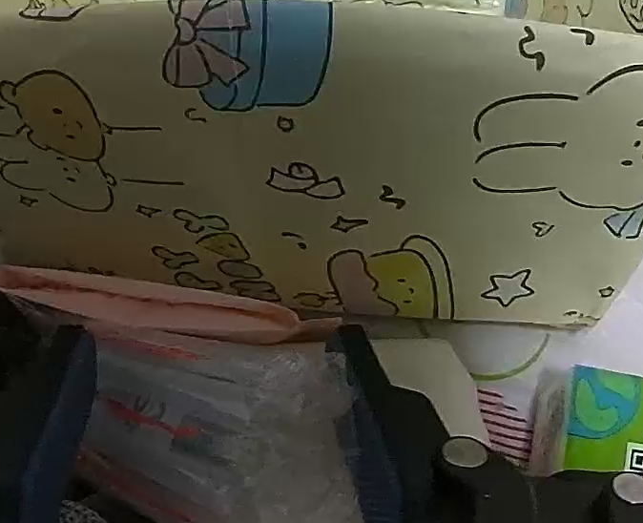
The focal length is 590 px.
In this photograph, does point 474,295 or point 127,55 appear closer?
point 127,55

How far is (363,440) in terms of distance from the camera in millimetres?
96

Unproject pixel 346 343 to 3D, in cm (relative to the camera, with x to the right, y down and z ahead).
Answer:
(0.5, 1.6, 11.3)

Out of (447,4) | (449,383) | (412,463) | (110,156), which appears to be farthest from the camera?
(447,4)

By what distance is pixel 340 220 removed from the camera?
4.94 inches

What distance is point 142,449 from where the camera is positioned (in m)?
0.102

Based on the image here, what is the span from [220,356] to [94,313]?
0.036 m

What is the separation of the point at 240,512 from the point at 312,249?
62mm

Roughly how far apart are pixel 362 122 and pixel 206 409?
0.197 feet

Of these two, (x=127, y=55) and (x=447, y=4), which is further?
(x=447, y=4)

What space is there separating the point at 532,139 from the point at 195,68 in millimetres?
62

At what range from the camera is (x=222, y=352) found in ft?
0.393

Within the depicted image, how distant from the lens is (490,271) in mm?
139

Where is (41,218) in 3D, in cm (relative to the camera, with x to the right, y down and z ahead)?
(-6.9, -1.0, 13.4)

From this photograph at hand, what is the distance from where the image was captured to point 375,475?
88mm

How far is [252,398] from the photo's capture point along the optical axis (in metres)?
0.110

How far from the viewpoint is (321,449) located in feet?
0.341
